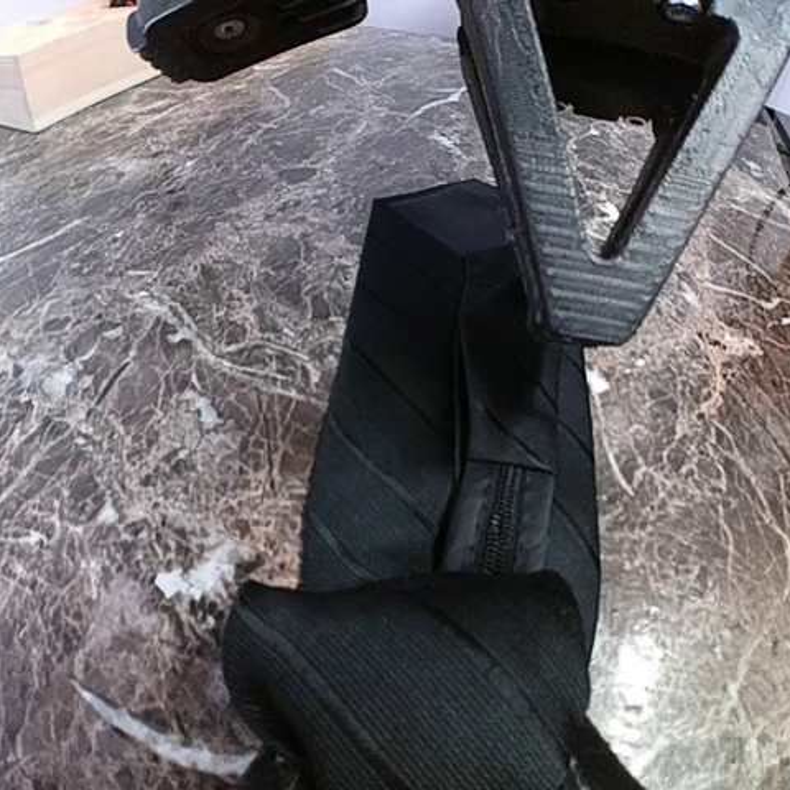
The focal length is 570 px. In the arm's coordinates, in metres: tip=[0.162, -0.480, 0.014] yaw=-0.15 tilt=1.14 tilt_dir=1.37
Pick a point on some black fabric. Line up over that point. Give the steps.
Black fabric: at (422, 665)
Where the gripper would land: (434, 696)
Gap right in the picture: about -0.005 m
Gap up in the picture: about -0.003 m
Picture right, in the arm's axes = (cos(yaw), sin(yaw)) = (cos(-0.15), sin(-0.15)) = (0.989, -0.149)
Picture up, in the arm's axes = (-sin(yaw), cos(yaw)) = (0.149, 0.989)
Move = gap right * picture right + gap up * picture up = -0.005 * (0.989, -0.149) + (-0.003) * (0.149, 0.989) = (-0.005, -0.002) m
Goal = tip + move = (0.162, -0.480) + (-0.005, -0.002) = (0.157, -0.482) m
Length of the move = sqrt((-0.005)^2 + (-0.002)^2) = 0.005 m
Already lined up (within 0.02 m)? 0.005 < 0.02, so yes
